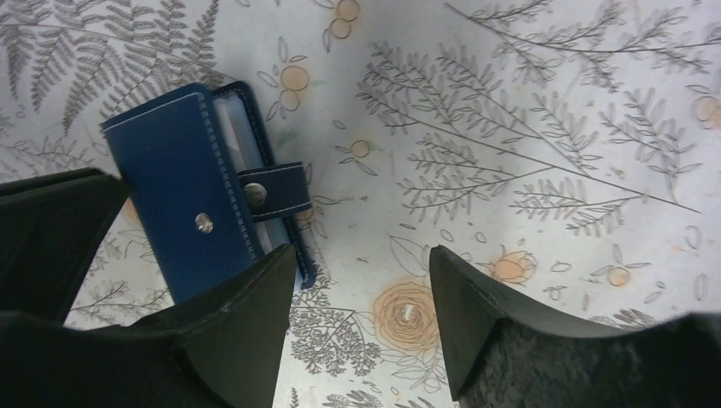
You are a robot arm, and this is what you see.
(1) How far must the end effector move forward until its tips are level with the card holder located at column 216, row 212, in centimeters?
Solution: About 1.0cm
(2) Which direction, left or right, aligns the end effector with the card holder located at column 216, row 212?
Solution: Left
